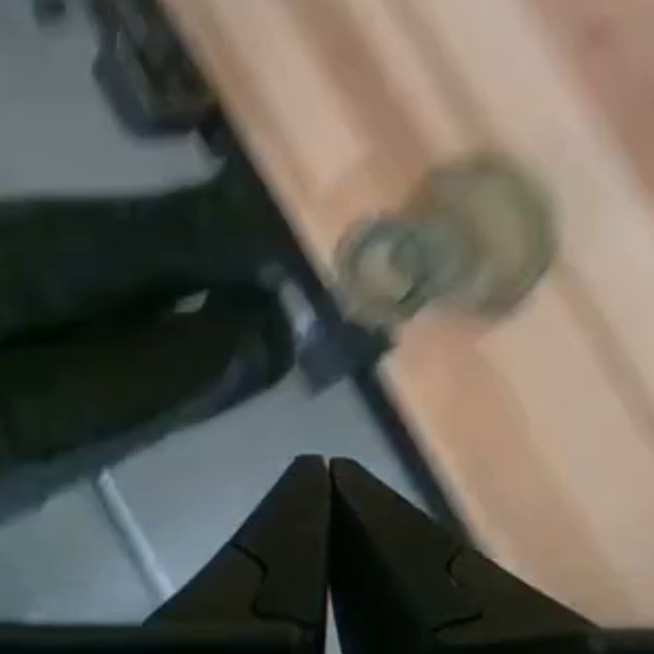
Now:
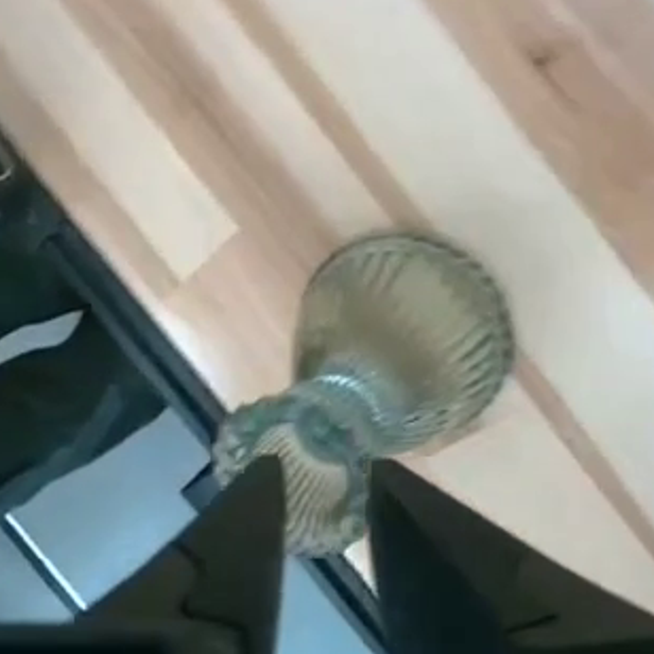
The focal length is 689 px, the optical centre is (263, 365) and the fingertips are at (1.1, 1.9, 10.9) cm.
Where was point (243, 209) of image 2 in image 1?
[374, 138]
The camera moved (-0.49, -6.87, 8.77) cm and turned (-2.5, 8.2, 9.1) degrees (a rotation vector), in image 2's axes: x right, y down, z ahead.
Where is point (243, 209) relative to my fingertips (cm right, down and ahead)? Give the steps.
In image 1: (374, 138)
Lens distortion: small
Corrected for the turn = (374, 138) rotated by (2.5, -8.2, -9.1) degrees = (236, 99)
Parallax in y = 99 − 209 = -110 px
Pixels from centre = 99 − 365 = -266 px
Depth = (focal length × move down − pixels from centre × move ahead) ÷ parallax = (689 × (-6.87) − (-266) × 8.77) ÷ (-110) = (-4733.43 − (-2332.82)) ÷ (-110) = -2400.61 ÷ (-110) = 21.8 cm
Right of the camera = (x − centre x) × depth ÷ focal length = (243 − 263) × 21.8 ÷ 689 = -0.6 cm
Down from the camera = (y − centre y) × depth ÷ focal length = (209 − 365) × 21.8 ÷ 689 = -4.9 cm
Offset = (right, down, depth) − fingertips = (-0.6, -4.9, 21.8) − (1.1, 1.9, 10.9) = (-1.7, -6.8, 10.9) cm
Between the fingers? no
